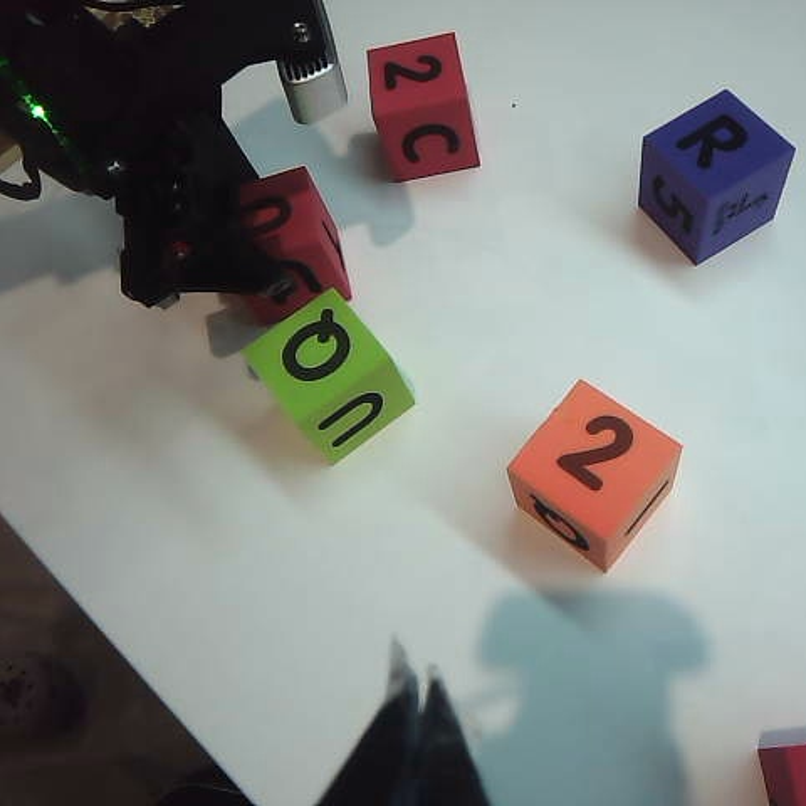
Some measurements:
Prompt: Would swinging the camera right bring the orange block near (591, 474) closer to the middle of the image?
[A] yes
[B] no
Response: [A] yes

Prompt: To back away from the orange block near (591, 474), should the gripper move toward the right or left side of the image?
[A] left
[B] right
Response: [A] left

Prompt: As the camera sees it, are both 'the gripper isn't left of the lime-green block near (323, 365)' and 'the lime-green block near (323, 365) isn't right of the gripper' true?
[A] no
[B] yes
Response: [B] yes

